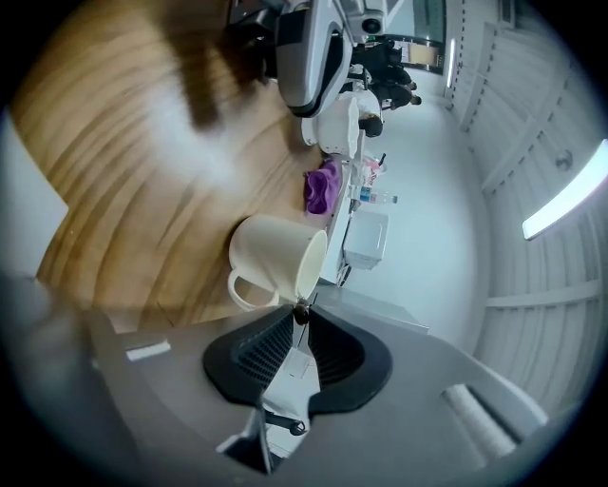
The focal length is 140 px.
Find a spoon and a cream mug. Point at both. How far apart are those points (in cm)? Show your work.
Spoon: at (300, 311), depth ≈ 10.5 cm
Cream mug: at (277, 270), depth ≈ 12.0 cm
Gap in the image plane ≈ 3.6 cm
Depth gap = 12.0 − 10.5 = 1.5 cm
Distance = √(gap in the image plane² + depth gap²) = √(3.6² + 1.5²) = 3.9 cm
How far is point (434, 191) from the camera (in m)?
1.386
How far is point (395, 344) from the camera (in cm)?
69.1
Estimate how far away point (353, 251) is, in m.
0.800
